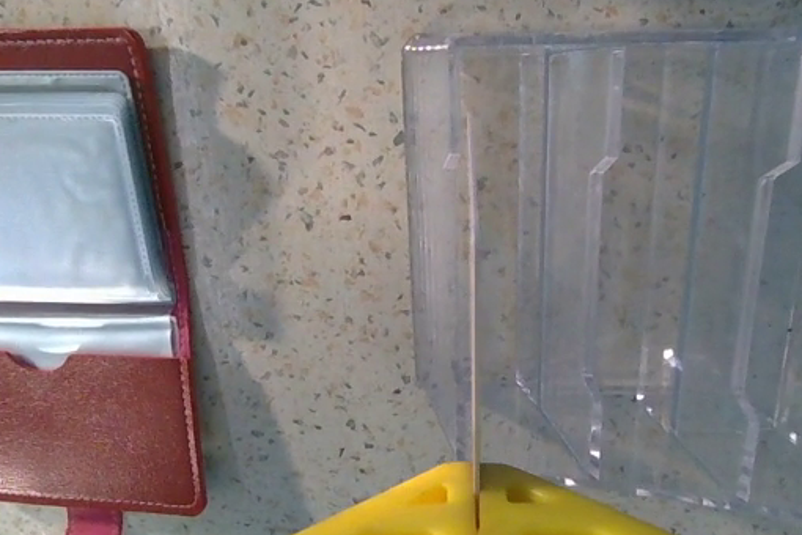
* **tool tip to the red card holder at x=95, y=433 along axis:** 9.3 centimetres
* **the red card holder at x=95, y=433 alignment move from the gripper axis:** 13.0 centimetres to the left / 7.2 centimetres down
